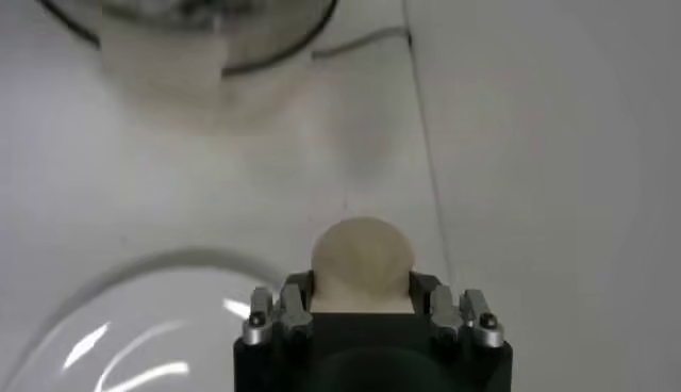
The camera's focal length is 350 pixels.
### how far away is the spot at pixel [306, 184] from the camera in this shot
I'd estimate 46.6 cm.

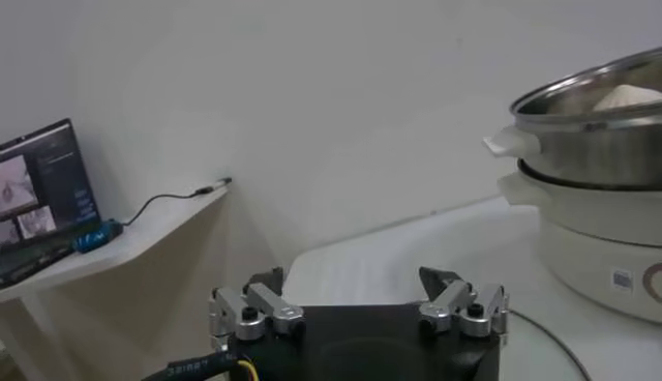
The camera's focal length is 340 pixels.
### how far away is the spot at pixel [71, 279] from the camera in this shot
I'd estimate 48.2 cm.

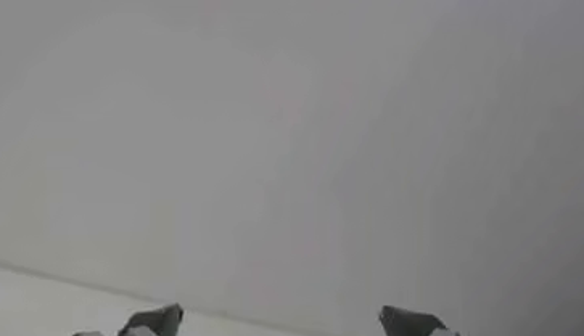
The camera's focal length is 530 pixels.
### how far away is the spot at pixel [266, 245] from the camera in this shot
I'd estimate 54.6 cm.

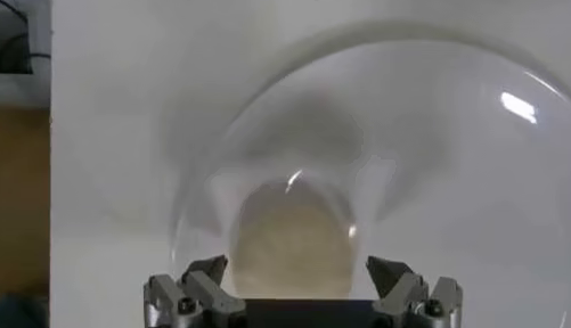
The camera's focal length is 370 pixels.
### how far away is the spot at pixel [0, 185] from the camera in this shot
I'd estimate 100.9 cm.

